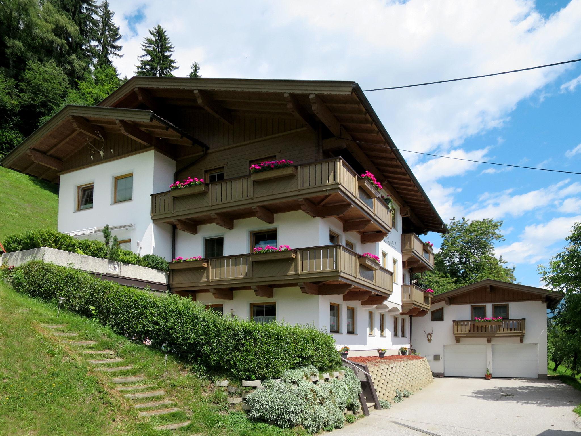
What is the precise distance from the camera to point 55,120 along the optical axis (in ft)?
72.1

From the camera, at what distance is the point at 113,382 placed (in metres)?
10.7

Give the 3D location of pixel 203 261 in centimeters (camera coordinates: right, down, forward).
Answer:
(-345, 172, 1905)

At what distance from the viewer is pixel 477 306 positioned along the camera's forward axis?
107 ft

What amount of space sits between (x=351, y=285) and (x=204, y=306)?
612 cm

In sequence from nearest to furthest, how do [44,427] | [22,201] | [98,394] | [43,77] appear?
[44,427] → [98,394] → [22,201] → [43,77]

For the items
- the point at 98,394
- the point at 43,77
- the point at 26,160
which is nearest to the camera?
the point at 98,394

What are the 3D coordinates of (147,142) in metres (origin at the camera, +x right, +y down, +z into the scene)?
(-6.32, -3.32, 21.23)

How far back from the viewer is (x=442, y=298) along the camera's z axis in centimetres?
3309

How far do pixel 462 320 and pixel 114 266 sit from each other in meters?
23.9

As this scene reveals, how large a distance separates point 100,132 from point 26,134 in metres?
27.2

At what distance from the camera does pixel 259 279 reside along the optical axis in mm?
17562

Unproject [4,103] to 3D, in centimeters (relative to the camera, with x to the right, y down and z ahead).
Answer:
(-2551, -1022, 4291)

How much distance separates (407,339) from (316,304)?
16.6 meters

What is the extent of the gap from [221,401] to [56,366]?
377 centimetres

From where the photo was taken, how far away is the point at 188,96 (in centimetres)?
2059

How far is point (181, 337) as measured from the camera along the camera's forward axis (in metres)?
12.6

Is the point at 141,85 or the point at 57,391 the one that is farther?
the point at 141,85

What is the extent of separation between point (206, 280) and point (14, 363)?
31.4 feet

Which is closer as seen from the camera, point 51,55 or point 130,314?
point 130,314

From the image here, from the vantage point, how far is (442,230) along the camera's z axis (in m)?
33.2

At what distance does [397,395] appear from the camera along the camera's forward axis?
755 inches
